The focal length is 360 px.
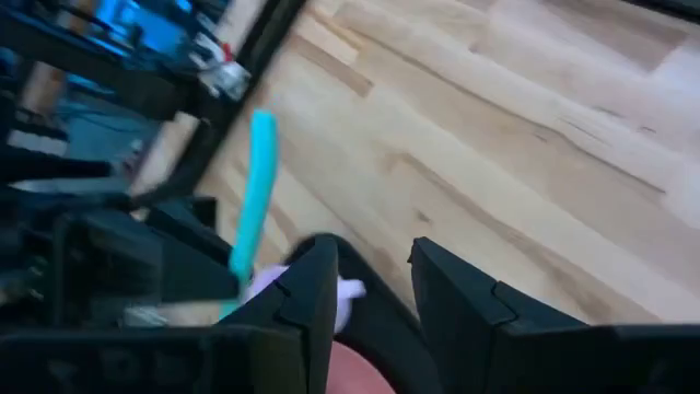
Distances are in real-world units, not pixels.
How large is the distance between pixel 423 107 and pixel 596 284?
248 millimetres

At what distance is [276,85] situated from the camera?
1.863 ft

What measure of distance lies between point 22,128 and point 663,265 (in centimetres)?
188.8

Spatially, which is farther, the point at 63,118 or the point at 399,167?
the point at 63,118

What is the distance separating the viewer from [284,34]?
0.57 metres

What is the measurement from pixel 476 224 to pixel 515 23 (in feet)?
0.71

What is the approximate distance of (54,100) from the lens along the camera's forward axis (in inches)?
51.06

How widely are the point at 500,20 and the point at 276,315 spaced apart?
42.6 centimetres

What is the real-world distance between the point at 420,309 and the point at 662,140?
0.32 metres

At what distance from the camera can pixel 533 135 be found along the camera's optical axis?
35.0 cm

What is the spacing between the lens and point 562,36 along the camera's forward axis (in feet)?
1.14

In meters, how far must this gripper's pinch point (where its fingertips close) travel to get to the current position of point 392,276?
0.31

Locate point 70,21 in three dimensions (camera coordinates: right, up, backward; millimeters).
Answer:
(-895, 563, -1134)

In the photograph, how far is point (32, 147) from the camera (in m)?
1.42

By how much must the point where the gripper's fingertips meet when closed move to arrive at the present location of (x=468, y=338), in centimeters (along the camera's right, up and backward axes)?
(1.3, -1.0, 3.9)

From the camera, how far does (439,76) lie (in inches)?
16.33

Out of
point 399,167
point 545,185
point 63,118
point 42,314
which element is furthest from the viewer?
point 63,118

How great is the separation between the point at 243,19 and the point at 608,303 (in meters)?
0.67

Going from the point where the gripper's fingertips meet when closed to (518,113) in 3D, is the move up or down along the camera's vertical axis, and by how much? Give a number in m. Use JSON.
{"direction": "up", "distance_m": 0.103}

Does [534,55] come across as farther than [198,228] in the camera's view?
Yes

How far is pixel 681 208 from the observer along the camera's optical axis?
0.926 feet

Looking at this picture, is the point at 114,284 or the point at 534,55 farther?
the point at 534,55

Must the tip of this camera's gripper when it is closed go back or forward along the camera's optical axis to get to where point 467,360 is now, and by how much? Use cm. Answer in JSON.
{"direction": "back", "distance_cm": 3.8}

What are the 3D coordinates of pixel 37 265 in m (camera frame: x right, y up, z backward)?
(-0.135, -0.030, -0.153)

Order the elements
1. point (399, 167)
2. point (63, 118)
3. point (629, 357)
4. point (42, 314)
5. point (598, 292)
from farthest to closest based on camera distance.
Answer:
point (63, 118) → point (399, 167) → point (598, 292) → point (42, 314) → point (629, 357)

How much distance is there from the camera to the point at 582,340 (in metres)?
0.04

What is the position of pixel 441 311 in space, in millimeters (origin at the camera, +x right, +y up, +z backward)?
(22, -27, -83)
